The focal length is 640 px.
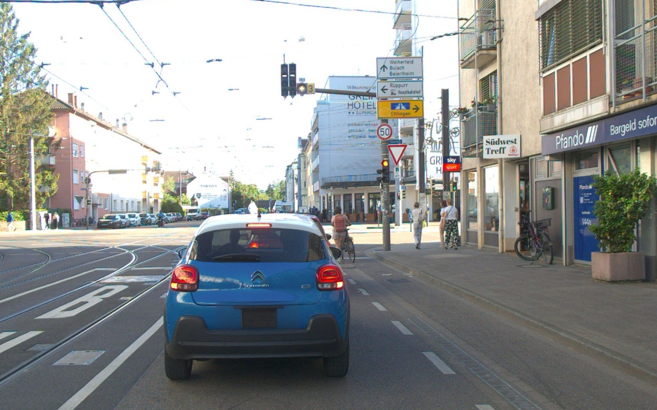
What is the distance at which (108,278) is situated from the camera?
1486 centimetres

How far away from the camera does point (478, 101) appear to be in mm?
21191

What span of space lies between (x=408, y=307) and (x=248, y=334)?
553 cm

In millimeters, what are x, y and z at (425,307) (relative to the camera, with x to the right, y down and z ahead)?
(1583, 1583, 10466)

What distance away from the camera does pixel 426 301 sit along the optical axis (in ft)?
36.2

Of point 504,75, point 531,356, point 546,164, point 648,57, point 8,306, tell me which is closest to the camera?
point 531,356

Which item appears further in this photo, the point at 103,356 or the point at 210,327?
the point at 103,356

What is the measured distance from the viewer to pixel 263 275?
18.0ft

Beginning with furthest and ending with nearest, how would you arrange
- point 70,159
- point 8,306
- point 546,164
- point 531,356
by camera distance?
point 70,159 > point 546,164 > point 8,306 > point 531,356

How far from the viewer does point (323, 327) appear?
5.55 m

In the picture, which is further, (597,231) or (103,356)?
(597,231)

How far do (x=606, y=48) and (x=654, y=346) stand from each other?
22.5ft

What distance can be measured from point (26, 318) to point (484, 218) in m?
15.2

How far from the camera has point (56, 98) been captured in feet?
231

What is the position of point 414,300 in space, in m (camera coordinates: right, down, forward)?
(1.50, 1.59, 11.27)

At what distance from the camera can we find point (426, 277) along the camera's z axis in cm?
1446

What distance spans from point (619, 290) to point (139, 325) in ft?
24.4

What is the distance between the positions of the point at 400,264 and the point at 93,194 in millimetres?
65199

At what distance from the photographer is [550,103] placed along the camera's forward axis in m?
14.4

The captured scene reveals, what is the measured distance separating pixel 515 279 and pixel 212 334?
27.9 ft

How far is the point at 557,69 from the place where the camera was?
14034mm

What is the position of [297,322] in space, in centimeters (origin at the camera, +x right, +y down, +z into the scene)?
(-26, 96, 551)

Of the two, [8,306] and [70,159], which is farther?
[70,159]
